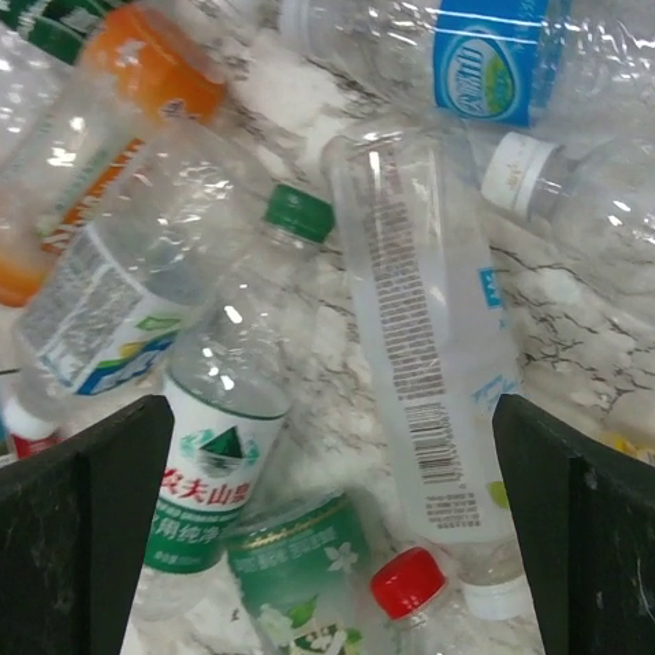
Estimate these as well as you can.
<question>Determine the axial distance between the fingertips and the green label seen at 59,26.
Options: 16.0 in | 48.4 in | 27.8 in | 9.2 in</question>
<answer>9.2 in</answer>
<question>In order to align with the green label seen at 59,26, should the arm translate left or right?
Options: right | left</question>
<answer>left</answer>
